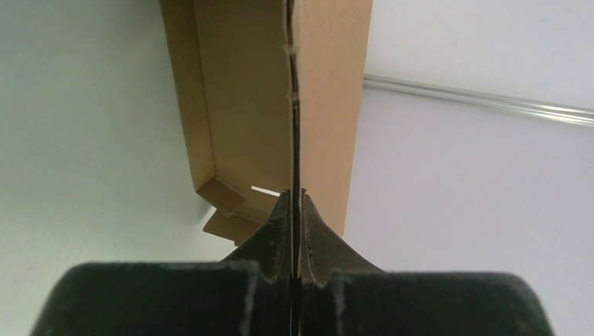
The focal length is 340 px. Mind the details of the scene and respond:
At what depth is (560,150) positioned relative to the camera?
75.1cm

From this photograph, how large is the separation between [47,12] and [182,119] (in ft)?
0.364

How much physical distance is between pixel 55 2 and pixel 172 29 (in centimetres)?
7.0

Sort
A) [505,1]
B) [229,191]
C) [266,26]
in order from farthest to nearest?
1. [505,1]
2. [229,191]
3. [266,26]

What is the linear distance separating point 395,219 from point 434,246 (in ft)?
0.318

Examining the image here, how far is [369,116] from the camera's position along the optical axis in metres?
0.873

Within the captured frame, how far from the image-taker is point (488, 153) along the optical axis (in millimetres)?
776

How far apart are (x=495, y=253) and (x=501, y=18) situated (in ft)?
1.535

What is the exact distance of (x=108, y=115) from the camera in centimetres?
20.7

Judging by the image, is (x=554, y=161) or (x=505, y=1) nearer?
(x=505, y=1)

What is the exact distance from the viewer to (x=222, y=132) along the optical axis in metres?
0.269

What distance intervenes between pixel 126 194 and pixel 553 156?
871mm

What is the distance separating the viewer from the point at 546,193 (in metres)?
0.716

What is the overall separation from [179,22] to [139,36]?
1.07 inches

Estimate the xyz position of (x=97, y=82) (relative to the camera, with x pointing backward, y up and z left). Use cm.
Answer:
(-19.4, 5.0, 11.7)

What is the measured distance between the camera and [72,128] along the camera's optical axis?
0.187 m

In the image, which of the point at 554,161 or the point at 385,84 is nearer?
the point at 554,161

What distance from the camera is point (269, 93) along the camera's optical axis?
0.231 metres

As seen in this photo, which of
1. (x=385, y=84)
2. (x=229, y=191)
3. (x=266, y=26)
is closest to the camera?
(x=266, y=26)

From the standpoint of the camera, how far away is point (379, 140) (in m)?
0.837

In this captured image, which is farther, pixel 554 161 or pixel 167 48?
pixel 554 161

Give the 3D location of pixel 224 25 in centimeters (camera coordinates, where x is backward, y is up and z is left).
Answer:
(-21.3, 9.2, 4.7)

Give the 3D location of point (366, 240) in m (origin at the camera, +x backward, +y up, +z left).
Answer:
(-0.741, -0.161, -0.153)
